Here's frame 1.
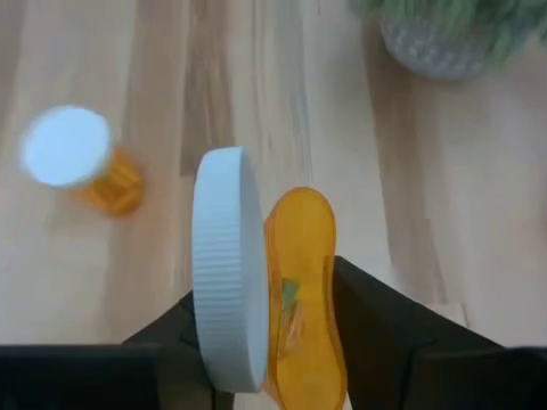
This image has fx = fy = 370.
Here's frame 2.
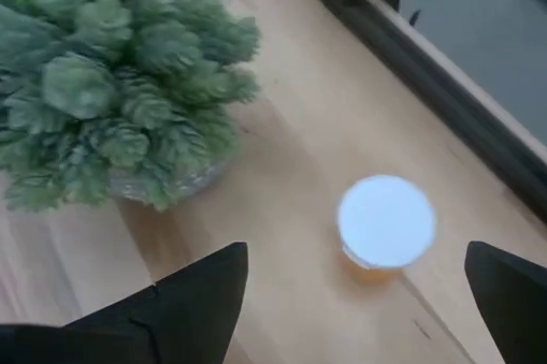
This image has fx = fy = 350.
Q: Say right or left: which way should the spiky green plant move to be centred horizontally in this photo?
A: right
